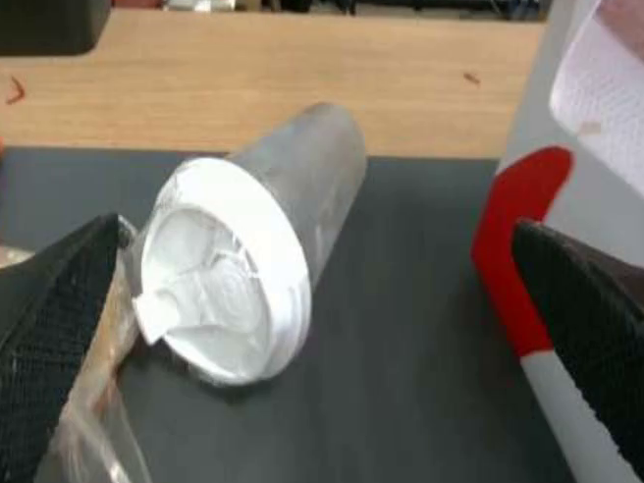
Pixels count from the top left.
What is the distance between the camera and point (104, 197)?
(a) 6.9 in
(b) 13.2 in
b
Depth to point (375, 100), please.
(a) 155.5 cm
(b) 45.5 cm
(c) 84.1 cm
b
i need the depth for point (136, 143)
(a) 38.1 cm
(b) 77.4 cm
a
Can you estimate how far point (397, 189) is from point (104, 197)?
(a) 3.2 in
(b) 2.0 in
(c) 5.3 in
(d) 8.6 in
d
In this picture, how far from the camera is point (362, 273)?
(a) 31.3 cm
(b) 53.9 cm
a
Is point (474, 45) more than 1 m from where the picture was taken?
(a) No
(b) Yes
a
